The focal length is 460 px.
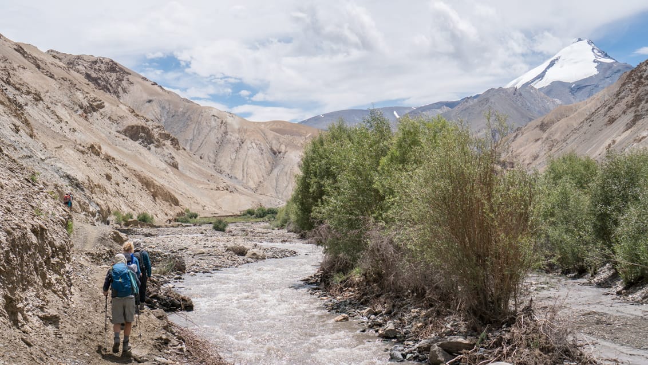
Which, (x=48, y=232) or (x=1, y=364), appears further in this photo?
(x=48, y=232)

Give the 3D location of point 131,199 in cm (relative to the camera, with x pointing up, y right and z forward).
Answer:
(-218, -2526, 6034)

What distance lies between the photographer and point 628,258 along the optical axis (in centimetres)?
1692

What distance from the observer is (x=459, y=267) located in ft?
38.3

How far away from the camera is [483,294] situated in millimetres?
11586

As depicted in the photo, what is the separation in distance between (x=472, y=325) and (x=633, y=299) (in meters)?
7.99

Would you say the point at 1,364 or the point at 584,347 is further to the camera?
the point at 584,347

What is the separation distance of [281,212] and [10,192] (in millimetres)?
57707

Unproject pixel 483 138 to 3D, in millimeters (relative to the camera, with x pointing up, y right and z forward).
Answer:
(1156, 4179, 12062)

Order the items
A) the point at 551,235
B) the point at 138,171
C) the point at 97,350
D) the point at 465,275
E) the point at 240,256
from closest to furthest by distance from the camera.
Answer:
1. the point at 97,350
2. the point at 465,275
3. the point at 551,235
4. the point at 240,256
5. the point at 138,171

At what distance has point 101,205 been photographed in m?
45.9

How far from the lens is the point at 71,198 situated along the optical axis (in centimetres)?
3078

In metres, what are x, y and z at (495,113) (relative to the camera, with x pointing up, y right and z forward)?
(1.79, 4.44, 11.92)

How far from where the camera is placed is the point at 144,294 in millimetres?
13516

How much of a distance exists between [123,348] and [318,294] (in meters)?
12.4

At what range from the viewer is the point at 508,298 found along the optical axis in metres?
11.3

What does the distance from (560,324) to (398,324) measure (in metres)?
5.38

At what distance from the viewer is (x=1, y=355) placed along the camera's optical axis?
6.88 metres

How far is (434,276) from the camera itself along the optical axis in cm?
1425

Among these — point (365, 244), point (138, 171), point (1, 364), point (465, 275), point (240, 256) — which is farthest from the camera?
point (138, 171)

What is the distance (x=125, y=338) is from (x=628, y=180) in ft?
69.4

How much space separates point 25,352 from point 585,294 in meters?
18.6

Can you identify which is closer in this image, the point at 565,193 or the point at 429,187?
the point at 429,187
